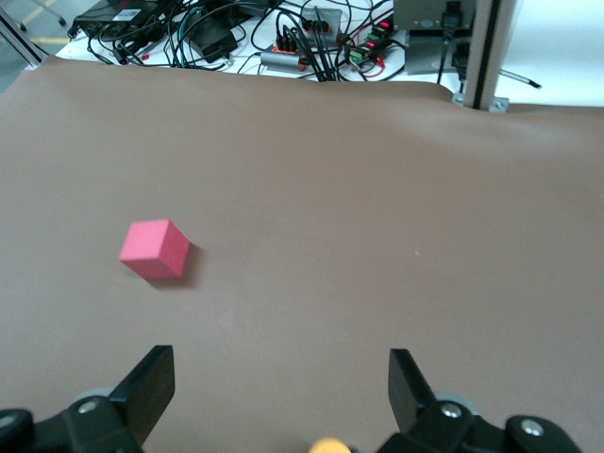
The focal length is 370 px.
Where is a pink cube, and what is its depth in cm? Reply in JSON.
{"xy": [154, 250], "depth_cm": 46.7}
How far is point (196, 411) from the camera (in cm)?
40.6
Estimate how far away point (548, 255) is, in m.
0.409
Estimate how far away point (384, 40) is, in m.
0.692
